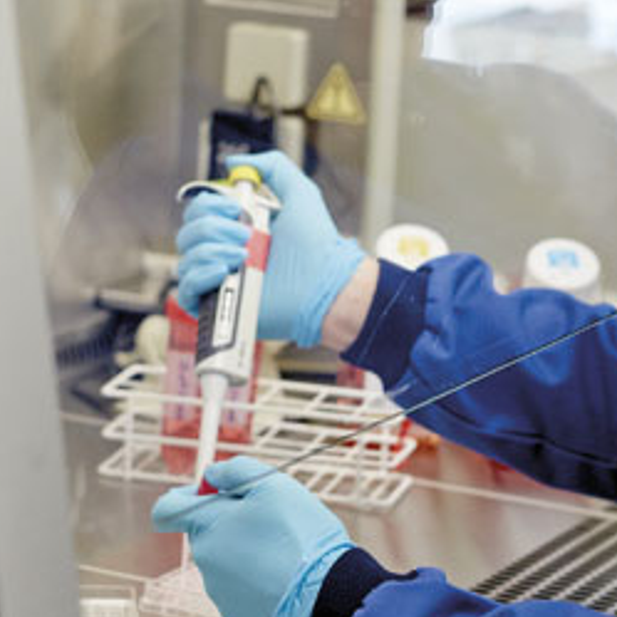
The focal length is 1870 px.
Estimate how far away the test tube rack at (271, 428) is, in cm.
127.6
